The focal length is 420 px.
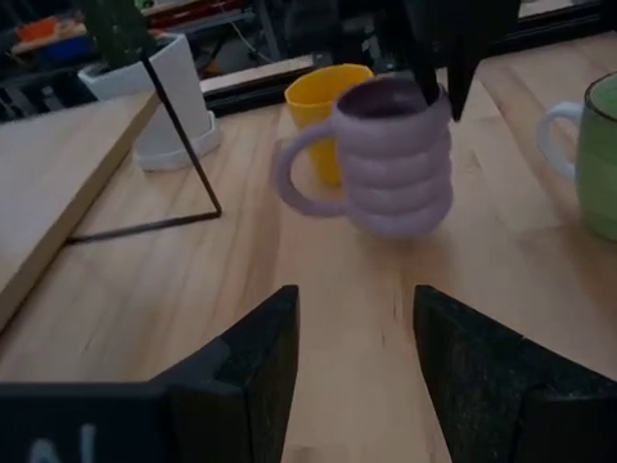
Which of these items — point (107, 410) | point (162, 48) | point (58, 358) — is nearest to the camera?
point (107, 410)

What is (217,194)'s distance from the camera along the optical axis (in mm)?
498

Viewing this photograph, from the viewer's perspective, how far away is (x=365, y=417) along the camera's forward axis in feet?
0.85

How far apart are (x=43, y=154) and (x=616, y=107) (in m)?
0.42

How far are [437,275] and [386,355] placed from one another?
0.263 feet

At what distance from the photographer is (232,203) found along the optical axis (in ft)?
1.56

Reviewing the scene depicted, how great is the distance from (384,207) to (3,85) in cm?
362.6

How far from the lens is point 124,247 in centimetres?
46.6

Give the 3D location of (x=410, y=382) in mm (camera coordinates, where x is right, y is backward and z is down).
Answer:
(67, -266, 98)

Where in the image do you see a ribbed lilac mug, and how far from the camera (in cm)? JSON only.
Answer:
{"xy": [393, 162], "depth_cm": 28.2}

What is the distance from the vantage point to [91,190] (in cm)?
27.5

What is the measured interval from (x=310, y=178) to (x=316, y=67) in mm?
273

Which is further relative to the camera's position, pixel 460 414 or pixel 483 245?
pixel 483 245

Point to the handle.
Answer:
(280, 172)

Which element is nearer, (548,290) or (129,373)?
(548,290)

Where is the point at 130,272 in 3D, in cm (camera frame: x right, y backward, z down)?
(-18.1, -43.0, 4.1)

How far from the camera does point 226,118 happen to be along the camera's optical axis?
656 mm

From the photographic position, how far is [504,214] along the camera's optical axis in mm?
353

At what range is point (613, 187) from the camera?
26.5 centimetres
